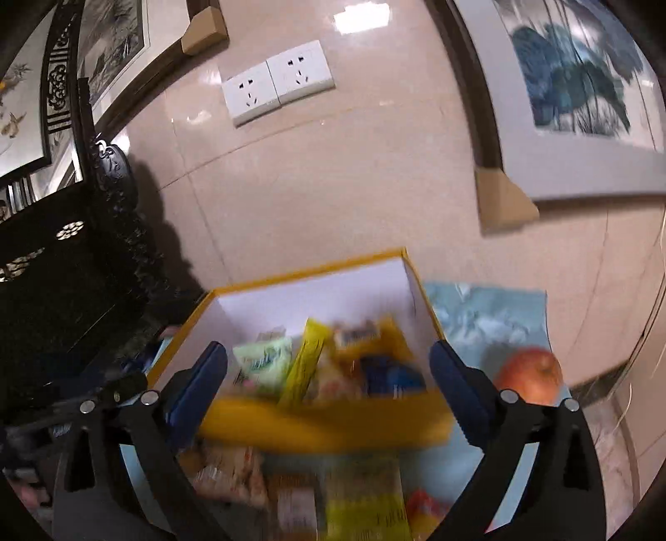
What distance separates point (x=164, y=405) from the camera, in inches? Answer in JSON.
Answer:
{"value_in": 2.4}
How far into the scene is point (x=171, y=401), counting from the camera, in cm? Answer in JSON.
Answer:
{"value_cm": 6.4}
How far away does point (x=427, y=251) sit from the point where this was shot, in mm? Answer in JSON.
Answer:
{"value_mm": 387}
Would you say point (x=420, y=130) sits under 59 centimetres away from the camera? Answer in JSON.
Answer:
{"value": true}
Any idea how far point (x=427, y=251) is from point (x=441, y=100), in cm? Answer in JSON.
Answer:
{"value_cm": 23.6}
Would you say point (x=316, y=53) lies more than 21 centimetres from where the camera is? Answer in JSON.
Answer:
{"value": true}
